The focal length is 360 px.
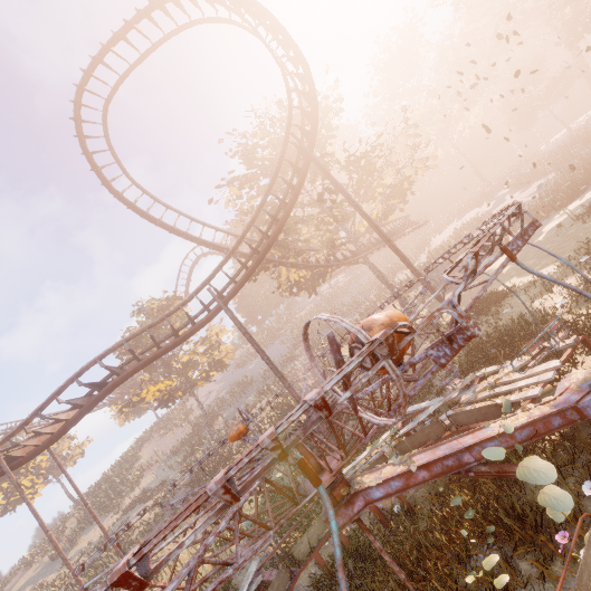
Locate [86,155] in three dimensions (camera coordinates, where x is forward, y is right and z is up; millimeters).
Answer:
(21308, -11987, 8046)

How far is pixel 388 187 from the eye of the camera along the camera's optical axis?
25.3m

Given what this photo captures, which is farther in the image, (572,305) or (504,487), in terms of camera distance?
(572,305)

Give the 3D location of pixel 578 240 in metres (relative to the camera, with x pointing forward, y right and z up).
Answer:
(15.05, 12.46, 2.40)

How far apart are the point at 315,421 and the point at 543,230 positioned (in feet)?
85.5

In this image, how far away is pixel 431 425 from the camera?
339 inches

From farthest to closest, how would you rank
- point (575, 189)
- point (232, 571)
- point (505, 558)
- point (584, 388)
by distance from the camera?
point (575, 189) → point (584, 388) → point (505, 558) → point (232, 571)

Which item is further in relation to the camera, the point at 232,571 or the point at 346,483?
the point at 346,483

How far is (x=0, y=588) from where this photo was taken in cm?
4381

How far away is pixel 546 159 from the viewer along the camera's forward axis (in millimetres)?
39778

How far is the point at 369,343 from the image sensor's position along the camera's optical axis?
6.98 feet

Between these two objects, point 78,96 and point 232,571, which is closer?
point 232,571

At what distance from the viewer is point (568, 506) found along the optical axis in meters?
3.69

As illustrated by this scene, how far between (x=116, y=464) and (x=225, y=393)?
67.7ft

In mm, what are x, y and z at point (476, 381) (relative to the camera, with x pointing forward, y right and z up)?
(9836, 5129, -2437)

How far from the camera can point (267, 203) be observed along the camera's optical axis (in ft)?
94.2

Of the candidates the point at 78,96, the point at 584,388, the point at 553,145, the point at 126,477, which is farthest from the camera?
the point at 553,145

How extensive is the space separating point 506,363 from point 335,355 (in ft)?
28.0

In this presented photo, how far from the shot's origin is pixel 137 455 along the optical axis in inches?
2151

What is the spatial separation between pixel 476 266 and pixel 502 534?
5.38m

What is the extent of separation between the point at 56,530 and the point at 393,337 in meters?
64.5

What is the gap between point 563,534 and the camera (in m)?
4.50

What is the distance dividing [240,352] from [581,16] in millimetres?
74304
